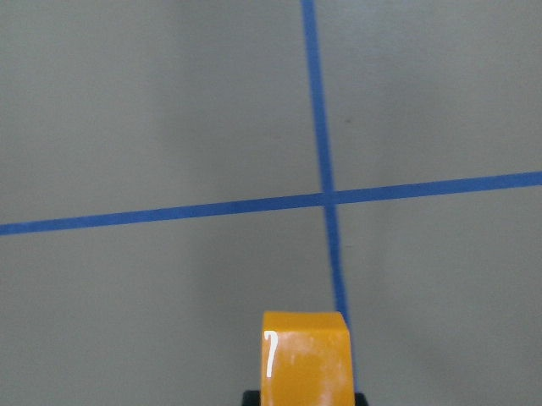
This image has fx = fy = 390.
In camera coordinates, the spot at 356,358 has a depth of 305 mm.
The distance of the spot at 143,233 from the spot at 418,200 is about 220 mm.
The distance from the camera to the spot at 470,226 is 286 mm.
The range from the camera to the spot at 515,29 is 272 mm.
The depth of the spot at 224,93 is 307 mm.
